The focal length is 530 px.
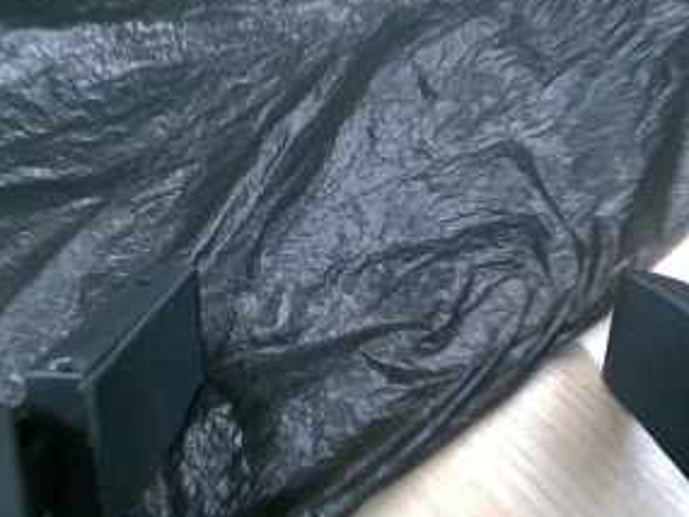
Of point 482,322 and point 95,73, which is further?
point 95,73

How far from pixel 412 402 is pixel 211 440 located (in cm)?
3.6

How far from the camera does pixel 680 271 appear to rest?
0.107 meters

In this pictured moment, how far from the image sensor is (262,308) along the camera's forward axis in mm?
101

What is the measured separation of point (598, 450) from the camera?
0.115 metres

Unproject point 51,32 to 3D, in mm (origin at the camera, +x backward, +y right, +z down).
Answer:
(-153, -86, -66)

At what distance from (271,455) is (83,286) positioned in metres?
0.052

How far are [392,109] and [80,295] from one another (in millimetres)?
84

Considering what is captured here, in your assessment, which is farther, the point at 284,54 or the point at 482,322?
the point at 284,54

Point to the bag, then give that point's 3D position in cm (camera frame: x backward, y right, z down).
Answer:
[349,182], at (-11.9, 0.1, -1.7)

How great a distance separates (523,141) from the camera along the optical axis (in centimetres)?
12.4

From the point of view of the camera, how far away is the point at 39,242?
113 millimetres

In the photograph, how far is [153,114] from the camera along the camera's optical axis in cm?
13.6

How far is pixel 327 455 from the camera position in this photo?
9.0 cm

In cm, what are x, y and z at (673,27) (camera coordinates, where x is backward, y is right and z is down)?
(-14.0, 8.9, -6.3)

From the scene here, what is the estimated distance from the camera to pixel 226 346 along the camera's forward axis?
98mm

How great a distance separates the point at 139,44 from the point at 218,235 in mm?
77

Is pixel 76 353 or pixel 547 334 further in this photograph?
pixel 547 334
